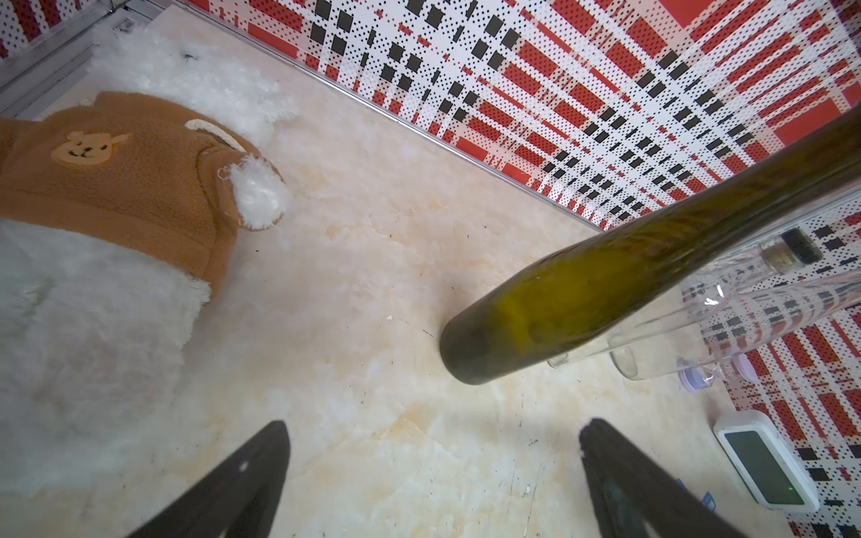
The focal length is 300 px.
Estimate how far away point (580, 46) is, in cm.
45.5
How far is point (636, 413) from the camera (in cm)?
46.5
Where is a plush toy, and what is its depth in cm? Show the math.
Pixel: (136, 182)
Edge pixels: (147, 30), (147, 414)
Apparent span = 414 − 30 = 384 px
True span ≈ 24.0 cm
Distance from the camera = focal length × true span ÷ apparent span = 300 × 24.0 ÷ 384 = 18.8 cm
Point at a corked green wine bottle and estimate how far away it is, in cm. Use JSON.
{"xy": [557, 305], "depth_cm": 22.3}
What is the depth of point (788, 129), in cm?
54.1
